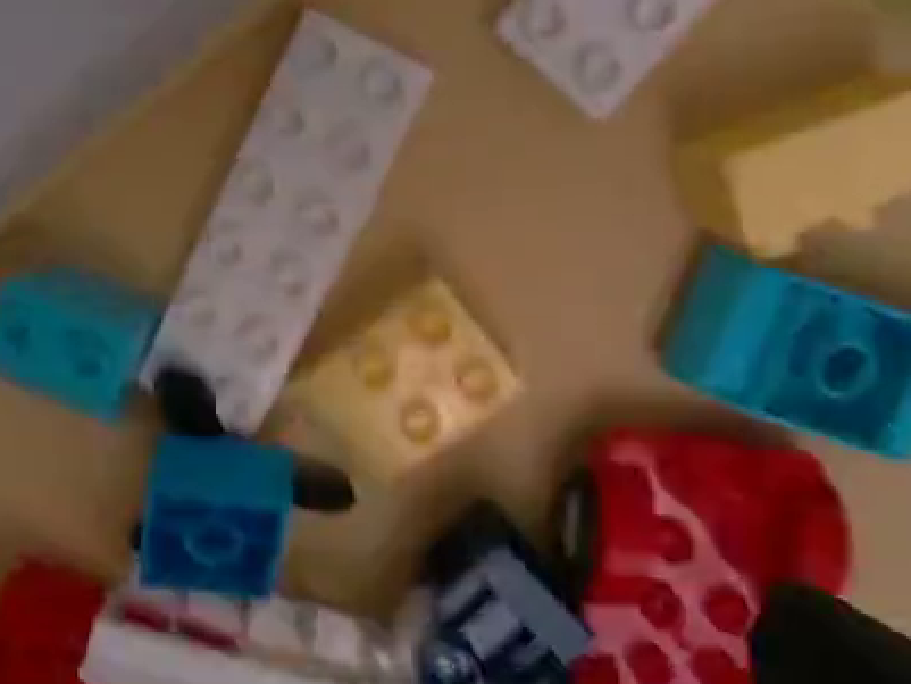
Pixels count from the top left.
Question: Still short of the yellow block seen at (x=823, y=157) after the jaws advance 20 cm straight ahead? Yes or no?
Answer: no

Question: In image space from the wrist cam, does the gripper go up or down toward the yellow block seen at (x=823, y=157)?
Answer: up

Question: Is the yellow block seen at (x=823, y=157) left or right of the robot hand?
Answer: right

